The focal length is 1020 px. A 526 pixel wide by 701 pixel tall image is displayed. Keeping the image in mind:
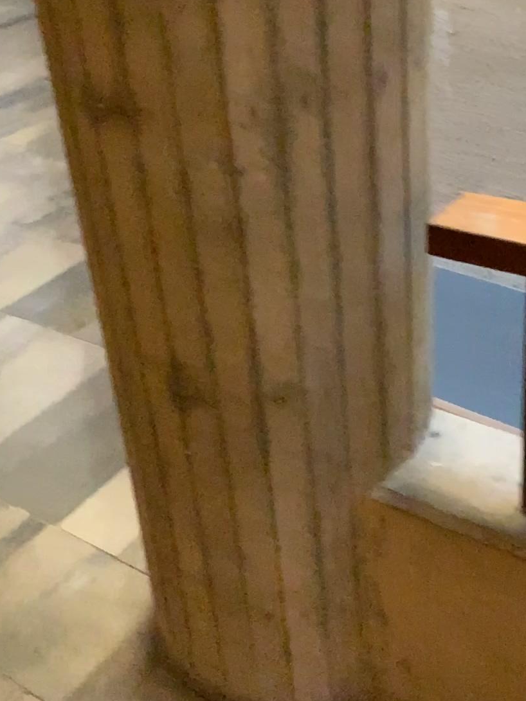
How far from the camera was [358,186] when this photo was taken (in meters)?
1.32

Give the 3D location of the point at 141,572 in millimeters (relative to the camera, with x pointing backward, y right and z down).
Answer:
(-2091, -246, 446)

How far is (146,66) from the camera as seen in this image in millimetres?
1204

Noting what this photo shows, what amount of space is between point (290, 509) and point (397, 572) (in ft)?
0.69

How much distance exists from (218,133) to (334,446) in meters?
0.52

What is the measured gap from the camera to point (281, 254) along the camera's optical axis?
1.33 metres

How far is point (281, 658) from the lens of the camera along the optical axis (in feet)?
5.75

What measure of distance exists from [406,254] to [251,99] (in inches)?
14.3

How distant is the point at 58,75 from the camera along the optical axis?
51.9 inches

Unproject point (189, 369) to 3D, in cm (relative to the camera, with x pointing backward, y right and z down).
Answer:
(-144, -10, 3)

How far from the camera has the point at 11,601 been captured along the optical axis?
6.85 feet

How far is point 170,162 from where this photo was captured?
1265mm

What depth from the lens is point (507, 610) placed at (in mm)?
1542

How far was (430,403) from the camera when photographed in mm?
1711

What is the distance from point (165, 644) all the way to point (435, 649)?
49cm

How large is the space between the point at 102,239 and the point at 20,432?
1288mm

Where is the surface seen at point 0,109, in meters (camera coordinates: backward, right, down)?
(-4.82, -1.26, -1.16)
